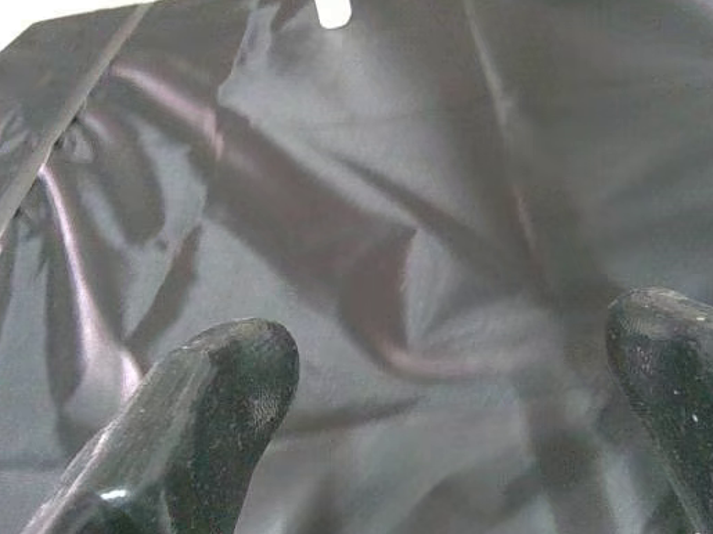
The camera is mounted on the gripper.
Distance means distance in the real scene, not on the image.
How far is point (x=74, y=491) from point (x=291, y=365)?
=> 5 centimetres
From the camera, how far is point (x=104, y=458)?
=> 6 centimetres
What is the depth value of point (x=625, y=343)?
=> 9 centimetres
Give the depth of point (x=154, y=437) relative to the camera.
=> 7 centimetres
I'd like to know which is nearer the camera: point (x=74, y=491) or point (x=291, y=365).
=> point (x=74, y=491)
